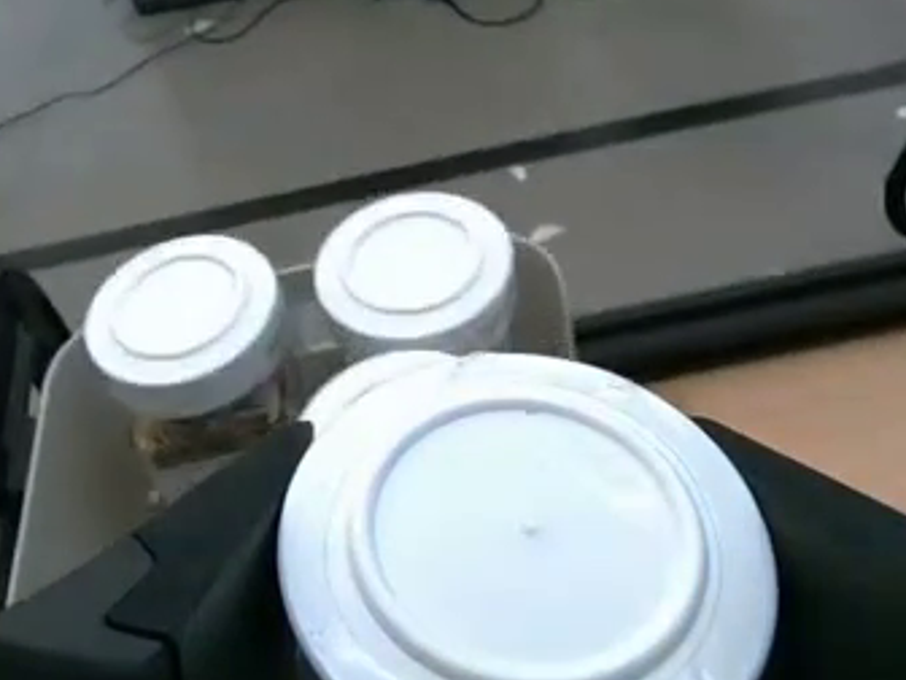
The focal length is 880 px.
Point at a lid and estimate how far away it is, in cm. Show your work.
Pixel: (524, 559)
Opposite edges: (281, 570), (772, 570)
Span in pixels = 772 − 281 = 491 px
Actual span ≈ 4.4 cm
Depth = focal length × actual span ÷ span in pixels = 880 × 4.4 ÷ 491 = 7.9 cm
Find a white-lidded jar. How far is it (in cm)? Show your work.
Pixel: (416, 257)
Opposite edges: (313, 278), (513, 268)
Span in pixels = √((513 − 313)² + (278 − 268)²) = 200 px
Actual span ≈ 4.4 cm
Depth = focal length × actual span ÷ span in pixels = 880 × 4.4 ÷ 200 = 19.4 cm
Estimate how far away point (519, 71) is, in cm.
186.3
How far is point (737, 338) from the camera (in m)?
0.290
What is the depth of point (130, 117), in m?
1.988
